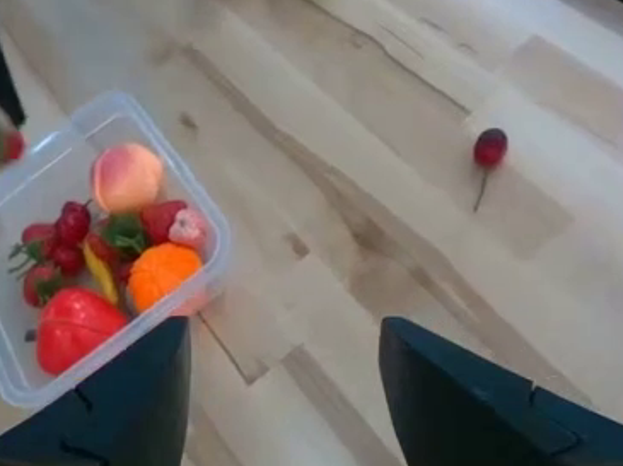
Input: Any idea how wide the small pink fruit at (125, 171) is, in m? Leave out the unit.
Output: 0.05
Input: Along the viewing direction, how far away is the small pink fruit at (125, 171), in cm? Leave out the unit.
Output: 39
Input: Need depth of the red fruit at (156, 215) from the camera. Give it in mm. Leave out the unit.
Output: 383
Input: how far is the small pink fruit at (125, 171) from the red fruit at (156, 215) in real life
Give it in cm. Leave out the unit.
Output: 4
